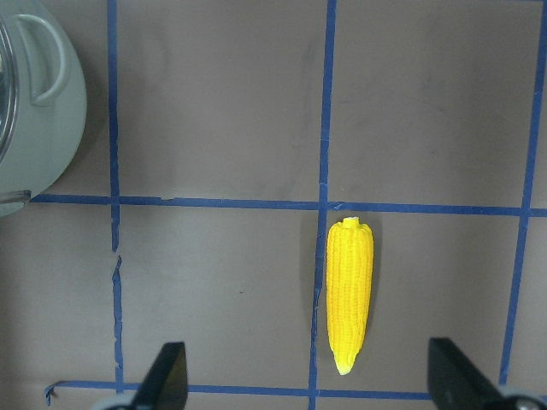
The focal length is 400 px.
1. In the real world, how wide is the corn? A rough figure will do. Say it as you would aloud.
Five centimetres.
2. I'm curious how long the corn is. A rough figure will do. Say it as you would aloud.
Eighteen centimetres.
